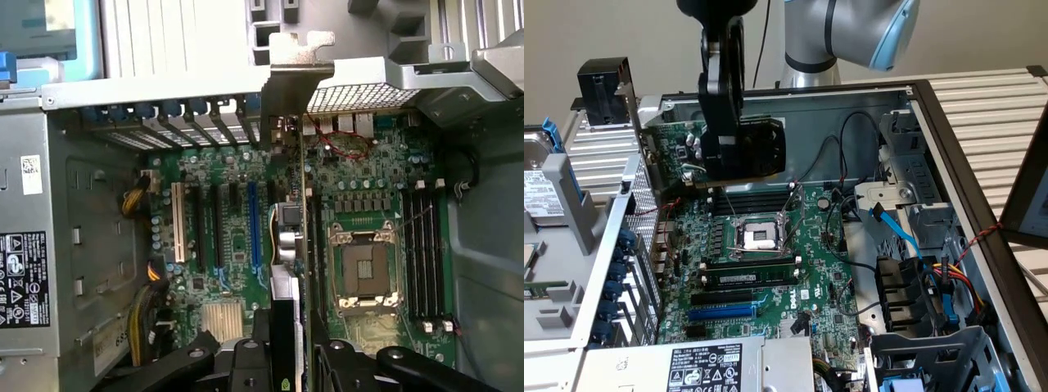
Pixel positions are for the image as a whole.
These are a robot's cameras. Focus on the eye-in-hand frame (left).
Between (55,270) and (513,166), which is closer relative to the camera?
(55,270)

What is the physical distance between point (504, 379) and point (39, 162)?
396 millimetres

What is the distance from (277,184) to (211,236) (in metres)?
0.093

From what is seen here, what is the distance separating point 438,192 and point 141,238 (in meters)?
0.319

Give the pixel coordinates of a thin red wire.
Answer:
(344, 147)

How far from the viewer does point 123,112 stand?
0.781ft

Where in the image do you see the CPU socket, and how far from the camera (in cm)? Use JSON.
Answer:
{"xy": [363, 269], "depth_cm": 34.4}

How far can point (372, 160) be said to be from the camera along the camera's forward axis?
1.137ft

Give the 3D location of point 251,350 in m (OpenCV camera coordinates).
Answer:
(-0.003, 0.045, 0.096)

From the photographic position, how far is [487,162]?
0.273 meters

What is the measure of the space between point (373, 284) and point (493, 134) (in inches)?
7.08

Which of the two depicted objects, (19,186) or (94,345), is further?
(94,345)

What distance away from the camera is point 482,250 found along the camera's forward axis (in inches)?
11.29

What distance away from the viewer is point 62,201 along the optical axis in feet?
0.736

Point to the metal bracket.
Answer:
(299,58)

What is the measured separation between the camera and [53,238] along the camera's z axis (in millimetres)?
213

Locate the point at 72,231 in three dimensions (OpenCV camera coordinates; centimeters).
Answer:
(-13.9, 2.3, 23.4)

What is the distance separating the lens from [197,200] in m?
0.355

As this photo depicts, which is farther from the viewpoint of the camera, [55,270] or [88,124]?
[88,124]

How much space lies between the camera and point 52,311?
0.698 feet
